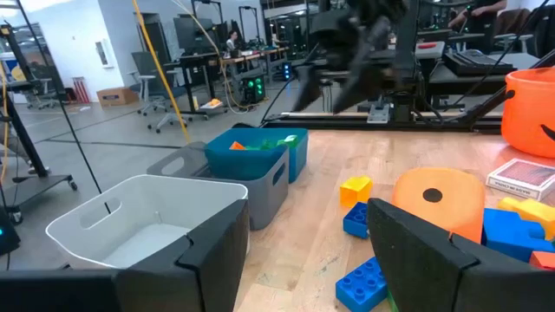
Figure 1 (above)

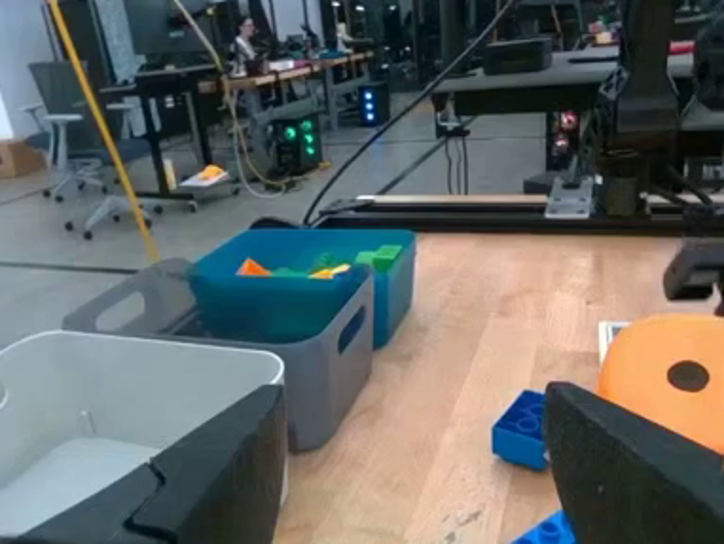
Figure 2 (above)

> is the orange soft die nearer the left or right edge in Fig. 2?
right
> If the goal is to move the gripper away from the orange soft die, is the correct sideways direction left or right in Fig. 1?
left
